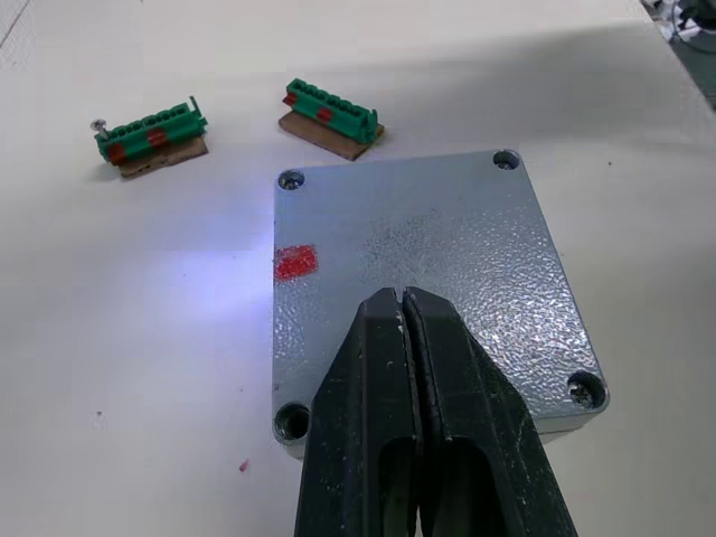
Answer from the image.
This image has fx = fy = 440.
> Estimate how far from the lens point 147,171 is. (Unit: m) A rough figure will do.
0.19 m.
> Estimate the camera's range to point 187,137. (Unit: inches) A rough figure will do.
8 in.
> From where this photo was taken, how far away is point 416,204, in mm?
118 mm.
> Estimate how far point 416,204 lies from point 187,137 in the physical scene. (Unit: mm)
129 mm.
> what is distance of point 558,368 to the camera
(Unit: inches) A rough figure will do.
4 in.
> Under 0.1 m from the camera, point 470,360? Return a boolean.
True
